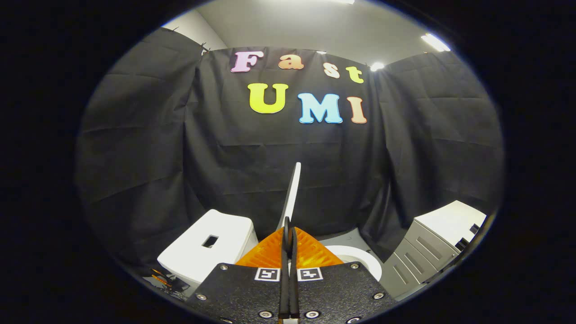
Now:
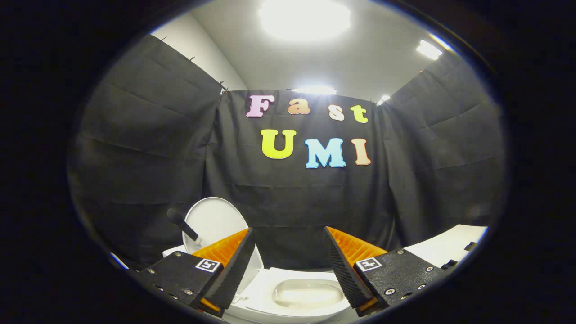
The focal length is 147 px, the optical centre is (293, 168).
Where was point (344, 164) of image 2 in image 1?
[340, 120]
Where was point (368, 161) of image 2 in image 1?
[364, 120]
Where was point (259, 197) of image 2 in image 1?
[249, 158]
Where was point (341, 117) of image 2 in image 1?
[336, 75]
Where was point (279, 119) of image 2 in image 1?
[268, 73]
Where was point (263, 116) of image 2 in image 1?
[250, 70]
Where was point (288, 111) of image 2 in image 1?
[278, 66]
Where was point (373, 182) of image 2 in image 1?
[369, 142]
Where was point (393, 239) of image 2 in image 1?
[389, 204]
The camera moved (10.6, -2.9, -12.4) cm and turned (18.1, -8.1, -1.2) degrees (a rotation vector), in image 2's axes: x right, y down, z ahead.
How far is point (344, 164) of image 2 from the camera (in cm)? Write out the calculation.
Same point in image 1: (340, 120)
Lens distortion: too large to triangulate
Depth ~ 134.1 cm
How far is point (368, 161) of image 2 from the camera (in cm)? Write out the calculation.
Same point in image 1: (364, 120)
Lens distortion: too large to triangulate
Depth ~ 134.1 cm
